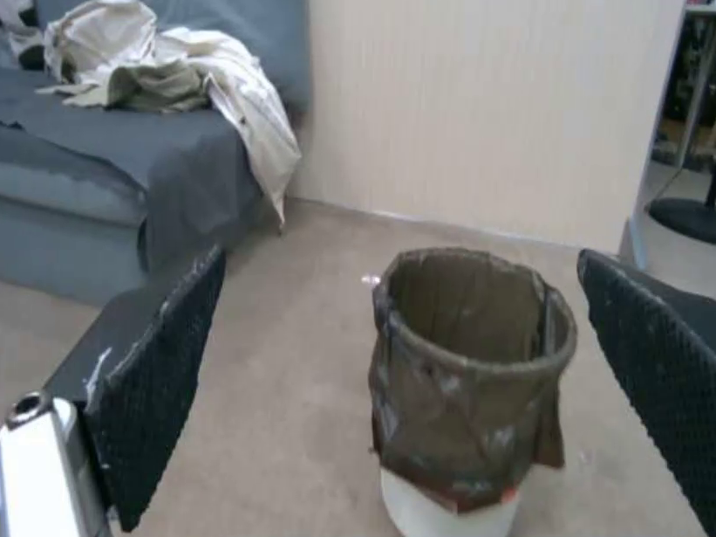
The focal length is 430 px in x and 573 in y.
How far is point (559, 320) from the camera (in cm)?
54.6
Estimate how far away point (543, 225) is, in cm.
143.2
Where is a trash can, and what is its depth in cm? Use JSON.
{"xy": [467, 387], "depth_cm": 44.8}
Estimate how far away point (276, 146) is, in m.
1.194
